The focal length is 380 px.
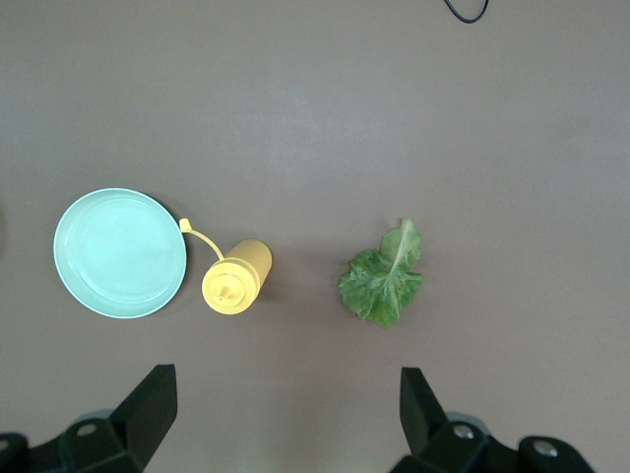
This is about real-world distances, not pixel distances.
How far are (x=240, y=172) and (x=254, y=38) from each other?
19.2 centimetres

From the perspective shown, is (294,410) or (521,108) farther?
(294,410)

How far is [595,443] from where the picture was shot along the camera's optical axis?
646 millimetres

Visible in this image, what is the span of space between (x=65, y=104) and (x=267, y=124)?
30.0 cm

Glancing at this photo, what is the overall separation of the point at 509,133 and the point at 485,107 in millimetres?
53

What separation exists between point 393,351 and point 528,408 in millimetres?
254

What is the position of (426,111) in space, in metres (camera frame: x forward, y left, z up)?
(0.562, -0.162, 0.187)

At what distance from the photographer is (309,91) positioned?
0.557 meters

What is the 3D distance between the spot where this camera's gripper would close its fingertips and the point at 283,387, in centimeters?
50.1

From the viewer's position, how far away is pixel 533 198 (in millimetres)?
582

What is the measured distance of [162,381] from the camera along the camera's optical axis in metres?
0.137

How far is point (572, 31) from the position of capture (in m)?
0.546

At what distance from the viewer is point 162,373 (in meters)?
0.139

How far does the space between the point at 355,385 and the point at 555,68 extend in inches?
22.60

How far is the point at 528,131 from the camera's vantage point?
56.7cm

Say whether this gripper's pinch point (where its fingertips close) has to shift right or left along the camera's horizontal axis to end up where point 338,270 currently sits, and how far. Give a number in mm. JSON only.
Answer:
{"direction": "right", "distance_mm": 43}

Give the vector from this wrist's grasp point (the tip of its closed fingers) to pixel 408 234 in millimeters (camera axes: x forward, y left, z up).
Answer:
(397, -144, 66)

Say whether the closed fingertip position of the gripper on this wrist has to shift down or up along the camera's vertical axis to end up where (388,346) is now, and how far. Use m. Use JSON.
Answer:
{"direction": "down", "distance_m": 0.115}

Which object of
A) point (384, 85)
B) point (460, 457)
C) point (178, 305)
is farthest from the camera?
point (178, 305)

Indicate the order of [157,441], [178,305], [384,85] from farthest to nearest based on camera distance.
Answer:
1. [178,305]
2. [384,85]
3. [157,441]

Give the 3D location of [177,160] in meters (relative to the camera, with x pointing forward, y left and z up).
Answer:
(0.570, 0.210, 0.117)

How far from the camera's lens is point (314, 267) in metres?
0.596

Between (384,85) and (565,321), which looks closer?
(384,85)

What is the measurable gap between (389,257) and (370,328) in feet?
0.402

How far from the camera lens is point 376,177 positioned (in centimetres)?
57.6

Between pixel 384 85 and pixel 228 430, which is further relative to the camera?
pixel 228 430

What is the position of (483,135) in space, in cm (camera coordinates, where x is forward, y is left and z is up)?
(56.7, -24.9, 15.4)
